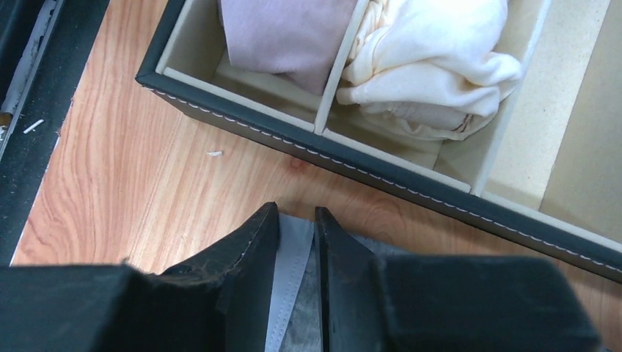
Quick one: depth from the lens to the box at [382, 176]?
About 110 mm

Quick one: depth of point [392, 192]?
About 144 mm

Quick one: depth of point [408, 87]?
About 101 mm

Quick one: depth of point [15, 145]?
About 169 mm

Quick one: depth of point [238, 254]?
About 86 mm

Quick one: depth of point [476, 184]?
About 108 mm

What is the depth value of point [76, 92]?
About 153 mm

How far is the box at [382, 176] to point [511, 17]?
About 86 mm

